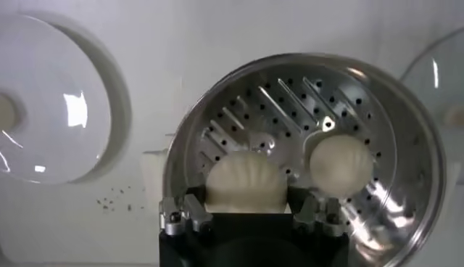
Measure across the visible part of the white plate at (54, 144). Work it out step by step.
True span: about 30.3 cm
Edge pixels: (55, 28), (55, 183)
Apparent span = 183 - 28 = 155 px
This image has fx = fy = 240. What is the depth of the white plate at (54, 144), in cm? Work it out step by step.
Depth = focal length * true span / apparent span = 240 * 30.3 / 155 = 46.9 cm
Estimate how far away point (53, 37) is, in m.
0.410
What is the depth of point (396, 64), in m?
0.423
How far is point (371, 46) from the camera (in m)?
0.417
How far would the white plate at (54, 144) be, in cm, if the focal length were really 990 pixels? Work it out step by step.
Depth = focal length * true span / apparent span = 990 * 30.3 / 155 = 193.5 cm
